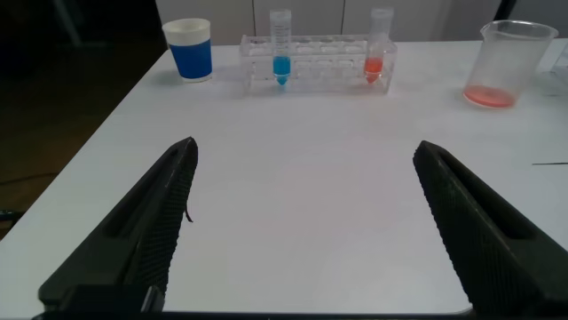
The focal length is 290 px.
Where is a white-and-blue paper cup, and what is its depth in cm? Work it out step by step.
Location: (186, 31)
Opposite edges: (186, 18), (188, 81)
Span in the image = √((188 − 186)² + (81 − 18)²) = 63 px
Physical span ≈ 10.7 cm
Depth = focal length × physical span ÷ span in the image = 290 × 10.7 ÷ 63 = 49.3 cm
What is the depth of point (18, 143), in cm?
170.7
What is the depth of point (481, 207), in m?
0.08
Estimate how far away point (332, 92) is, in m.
0.47
